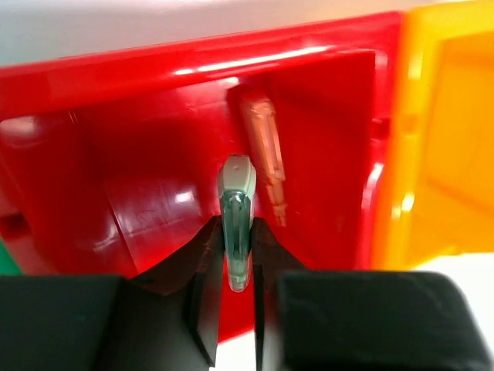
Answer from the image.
**Estimate how far from the lens the translucent teal stubby stick at (x=237, y=173) is. Report lengths in inches. Roughly is fine.**
5in

